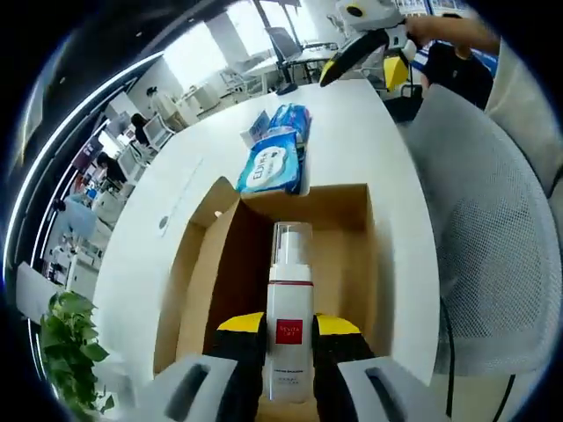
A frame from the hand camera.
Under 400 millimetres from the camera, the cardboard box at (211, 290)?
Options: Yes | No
Yes
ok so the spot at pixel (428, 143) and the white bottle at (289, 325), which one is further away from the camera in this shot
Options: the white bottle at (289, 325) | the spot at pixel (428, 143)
the spot at pixel (428, 143)
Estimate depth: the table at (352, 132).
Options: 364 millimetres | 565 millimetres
364 millimetres
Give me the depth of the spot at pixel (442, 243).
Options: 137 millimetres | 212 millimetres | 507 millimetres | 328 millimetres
212 millimetres
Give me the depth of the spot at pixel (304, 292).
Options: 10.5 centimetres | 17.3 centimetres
10.5 centimetres
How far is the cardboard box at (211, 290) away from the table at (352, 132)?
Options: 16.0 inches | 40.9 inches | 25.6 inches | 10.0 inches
16.0 inches
